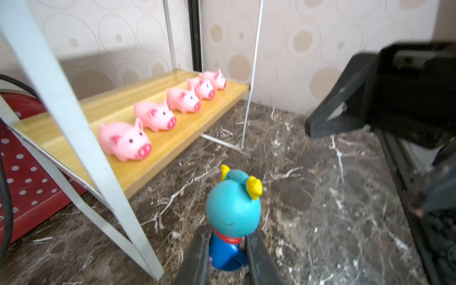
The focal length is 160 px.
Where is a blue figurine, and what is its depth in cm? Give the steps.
Position in the image: (233, 206)
Edges: (207, 216), (259, 220)
Size in pixels = sqrt((259 - 207)^2 + (220 - 216)^2) = 52 px
Physical size: about 2.6 cm
Distance from the camera = focal length * physical size / size in pixels = 160 * 2.6 / 52 = 8.0 cm
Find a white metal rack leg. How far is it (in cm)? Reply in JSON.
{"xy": [79, 131], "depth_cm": 8.6}
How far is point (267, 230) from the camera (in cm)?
26.7
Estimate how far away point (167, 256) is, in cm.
23.5
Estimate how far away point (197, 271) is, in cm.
6.2
